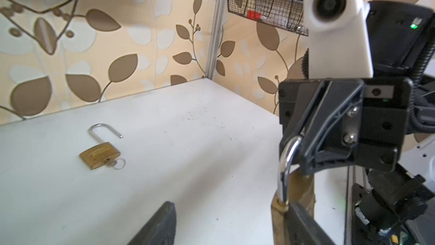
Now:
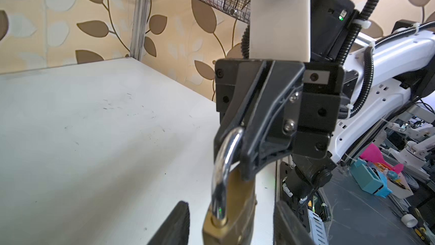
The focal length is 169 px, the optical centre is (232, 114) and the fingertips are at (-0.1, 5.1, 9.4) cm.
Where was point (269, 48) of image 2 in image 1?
[328, 69]
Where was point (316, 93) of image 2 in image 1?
[378, 107]
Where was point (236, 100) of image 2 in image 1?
[297, 114]
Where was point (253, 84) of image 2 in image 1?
[312, 101]
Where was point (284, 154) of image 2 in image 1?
[343, 164]
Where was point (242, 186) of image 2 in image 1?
[301, 183]
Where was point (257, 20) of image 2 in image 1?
[314, 47]
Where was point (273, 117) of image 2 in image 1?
[328, 129]
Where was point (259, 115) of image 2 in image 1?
[315, 127]
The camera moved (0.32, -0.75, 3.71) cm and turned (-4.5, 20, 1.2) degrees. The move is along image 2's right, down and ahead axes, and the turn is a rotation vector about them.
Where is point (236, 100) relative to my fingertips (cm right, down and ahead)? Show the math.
In image 1: (297, 114)
Lens distortion: small
Corrected for the turn = (297, 114) rotated by (4.5, -20, -1.2) degrees = (235, 100)
Shift in x = 235 - 236 = -1 px, too small to triangulate
Estimated depth ≈ 9.3 cm
Right of the camera = (x - centre x) · depth / focal length = (236 - 232) · 9.3 / 169 = 0.2 cm
Down from the camera = (y - centre y) · depth / focal length = (100 - 114) · 9.3 / 169 = -0.8 cm
Offset = (right, down, depth) - fingertips = (0.2, -0.8, 9.3) - (-0.1, 5.1, 9.4) = (0.3, -5.9, -0.1) cm
Would the fingertips close on that exact spot? no
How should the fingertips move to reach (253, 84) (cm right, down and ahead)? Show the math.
In image 1: (312, 101)
Lens distortion: small
Corrected for the turn = (312, 101) rotated by (4.5, -20, -1.2) degrees = (248, 88)
Shift in x = 248 - 253 = -5 px, too small to triangulate
Estimated depth ≈ 10.3 cm
Right of the camera = (x - centre x) · depth / focal length = (253 - 232) · 10.3 / 169 = 1.3 cm
Down from the camera = (y - centre y) · depth / focal length = (84 - 114) · 10.3 / 169 = -1.8 cm
Offset = (right, down, depth) - fingertips = (1.3, -1.8, 10.3) - (-0.1, 5.1, 9.4) = (1.4, -6.9, 0.9) cm
Would the fingertips close on that exact spot? no
